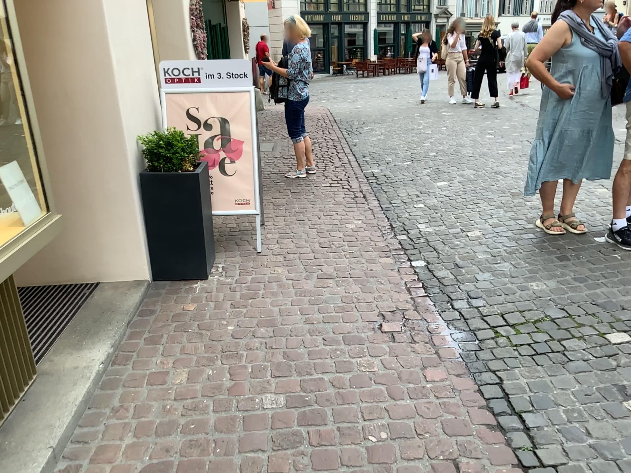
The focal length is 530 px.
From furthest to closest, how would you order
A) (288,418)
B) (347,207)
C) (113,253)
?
(347,207) > (113,253) > (288,418)

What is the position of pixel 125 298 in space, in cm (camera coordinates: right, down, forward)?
(-109, 36, 309)

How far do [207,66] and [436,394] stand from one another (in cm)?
274

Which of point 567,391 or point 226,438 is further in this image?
point 567,391

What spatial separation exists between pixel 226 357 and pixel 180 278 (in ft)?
3.20

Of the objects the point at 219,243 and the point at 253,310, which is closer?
the point at 253,310

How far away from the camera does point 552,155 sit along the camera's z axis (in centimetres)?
357

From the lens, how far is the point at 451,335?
269 centimetres

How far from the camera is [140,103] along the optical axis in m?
3.31

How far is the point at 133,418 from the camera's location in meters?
2.13

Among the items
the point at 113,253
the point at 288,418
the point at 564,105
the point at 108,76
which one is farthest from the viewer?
the point at 564,105

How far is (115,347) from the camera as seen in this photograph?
8.57 ft

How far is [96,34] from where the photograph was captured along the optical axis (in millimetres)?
2799

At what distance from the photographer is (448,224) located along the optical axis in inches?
166

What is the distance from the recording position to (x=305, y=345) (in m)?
2.63

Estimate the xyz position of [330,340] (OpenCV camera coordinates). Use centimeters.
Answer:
(10, 53, 267)

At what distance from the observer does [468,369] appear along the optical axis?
240cm

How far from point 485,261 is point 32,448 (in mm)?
2749

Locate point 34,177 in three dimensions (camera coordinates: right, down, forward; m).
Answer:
(-1.03, -0.22, 1.97)

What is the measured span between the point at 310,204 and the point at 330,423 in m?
3.02

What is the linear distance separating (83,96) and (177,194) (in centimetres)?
74

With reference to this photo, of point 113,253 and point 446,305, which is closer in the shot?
point 446,305

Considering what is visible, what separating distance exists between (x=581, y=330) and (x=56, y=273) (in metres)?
2.99
